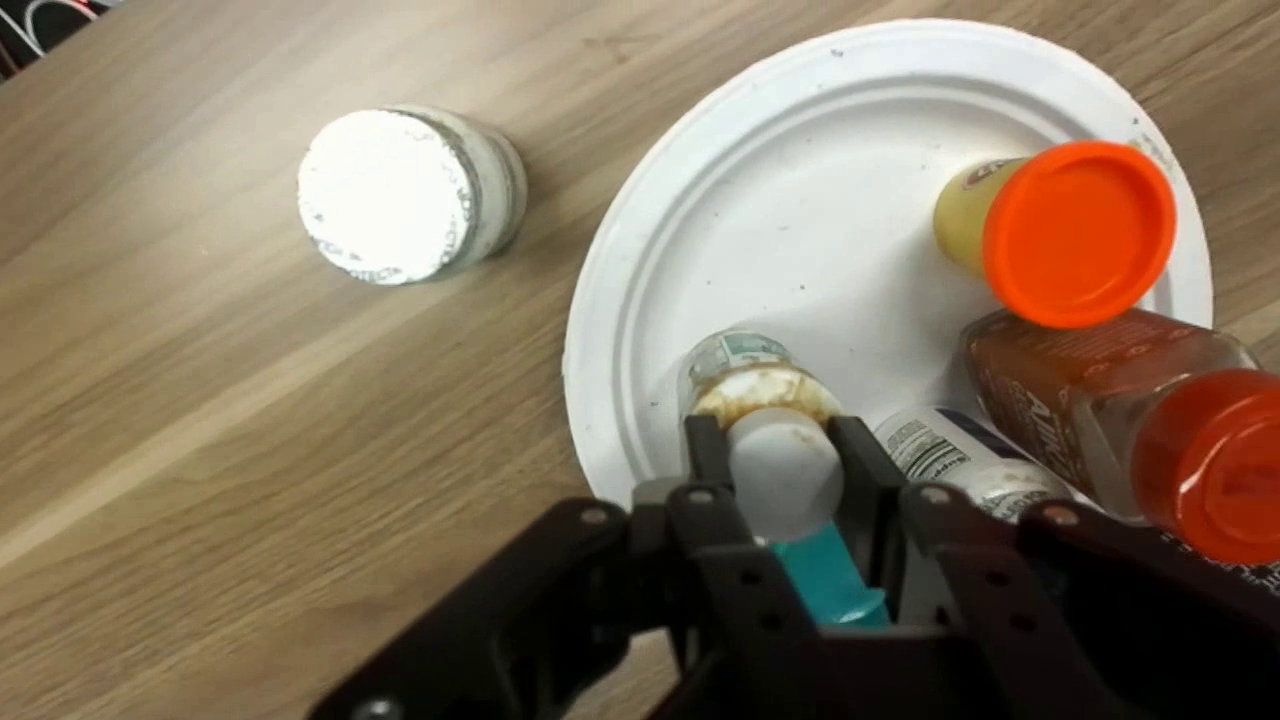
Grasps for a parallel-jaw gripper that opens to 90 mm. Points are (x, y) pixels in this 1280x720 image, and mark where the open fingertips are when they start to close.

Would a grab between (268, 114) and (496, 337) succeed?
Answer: Yes

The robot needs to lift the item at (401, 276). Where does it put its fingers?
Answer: [[401, 73], [450, 305]]

